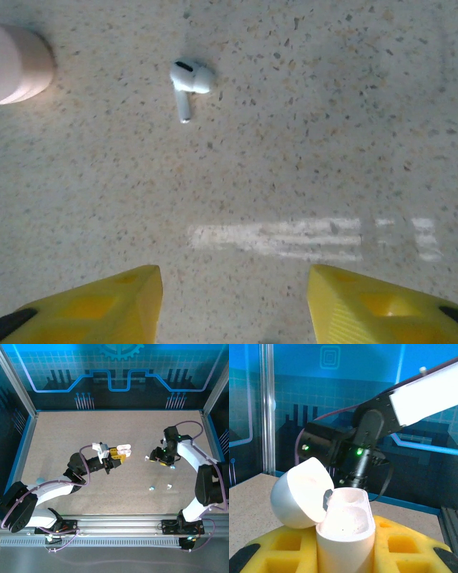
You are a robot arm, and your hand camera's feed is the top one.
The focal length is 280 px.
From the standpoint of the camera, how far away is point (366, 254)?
5.85 inches

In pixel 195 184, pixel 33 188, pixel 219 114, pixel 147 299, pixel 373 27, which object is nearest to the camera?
pixel 147 299

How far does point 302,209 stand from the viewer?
15.3 centimetres

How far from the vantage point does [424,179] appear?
12.7 cm

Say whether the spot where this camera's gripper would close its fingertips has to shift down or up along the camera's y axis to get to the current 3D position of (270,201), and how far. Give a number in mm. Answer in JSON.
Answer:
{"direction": "up", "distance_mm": 20}

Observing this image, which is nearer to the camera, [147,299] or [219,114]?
[147,299]

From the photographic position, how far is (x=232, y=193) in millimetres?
165

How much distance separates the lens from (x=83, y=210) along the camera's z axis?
0.706ft

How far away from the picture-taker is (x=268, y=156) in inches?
5.89

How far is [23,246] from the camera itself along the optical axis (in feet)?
0.856

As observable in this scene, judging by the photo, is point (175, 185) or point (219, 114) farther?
point (175, 185)

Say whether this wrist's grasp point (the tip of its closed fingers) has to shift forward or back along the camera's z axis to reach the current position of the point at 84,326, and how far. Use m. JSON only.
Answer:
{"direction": "back", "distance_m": 0.036}

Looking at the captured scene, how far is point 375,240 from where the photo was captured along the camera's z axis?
0.474 ft

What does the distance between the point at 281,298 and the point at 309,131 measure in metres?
0.107

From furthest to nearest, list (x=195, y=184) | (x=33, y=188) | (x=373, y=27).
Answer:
(x=33, y=188)
(x=195, y=184)
(x=373, y=27)

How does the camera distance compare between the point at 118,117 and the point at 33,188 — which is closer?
the point at 118,117

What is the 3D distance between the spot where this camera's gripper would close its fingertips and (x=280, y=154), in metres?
0.075

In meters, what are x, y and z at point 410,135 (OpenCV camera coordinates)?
(0.080, -0.018, 0.123)

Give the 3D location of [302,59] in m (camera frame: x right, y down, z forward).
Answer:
(0.034, -0.053, 0.128)

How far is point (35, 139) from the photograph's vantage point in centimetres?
20.8

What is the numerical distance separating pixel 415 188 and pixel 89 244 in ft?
0.752

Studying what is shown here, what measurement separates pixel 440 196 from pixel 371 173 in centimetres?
3.1

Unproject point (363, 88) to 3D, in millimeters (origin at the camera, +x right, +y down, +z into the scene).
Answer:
(59, -38, 124)

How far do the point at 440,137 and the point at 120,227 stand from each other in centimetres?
20.1

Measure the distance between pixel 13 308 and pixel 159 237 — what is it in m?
0.245

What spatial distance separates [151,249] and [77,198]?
70mm

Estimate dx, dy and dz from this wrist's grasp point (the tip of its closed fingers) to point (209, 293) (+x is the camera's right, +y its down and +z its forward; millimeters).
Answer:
(-16, 49, 105)
